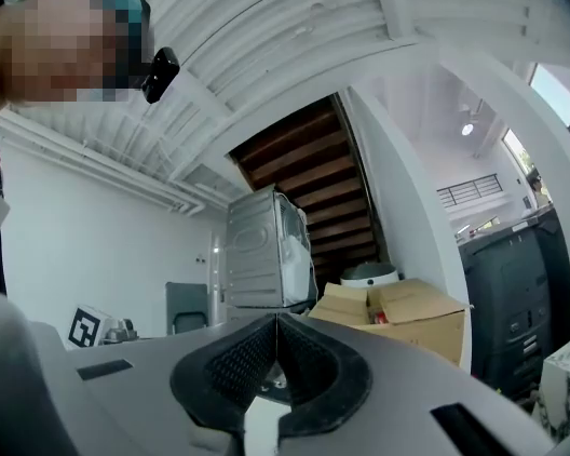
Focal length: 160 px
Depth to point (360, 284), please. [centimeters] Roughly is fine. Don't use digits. One hundred twenty centimetres
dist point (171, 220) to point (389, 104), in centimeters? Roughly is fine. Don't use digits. Five hundred sixty-three centimetres
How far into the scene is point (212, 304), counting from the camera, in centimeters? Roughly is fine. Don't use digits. Two hundred twenty-seven centimetres
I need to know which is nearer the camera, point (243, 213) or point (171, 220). Point (243, 213)
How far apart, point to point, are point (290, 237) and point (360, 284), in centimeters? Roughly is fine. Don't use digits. Sixty-nine centimetres
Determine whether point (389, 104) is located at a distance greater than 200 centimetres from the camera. Yes
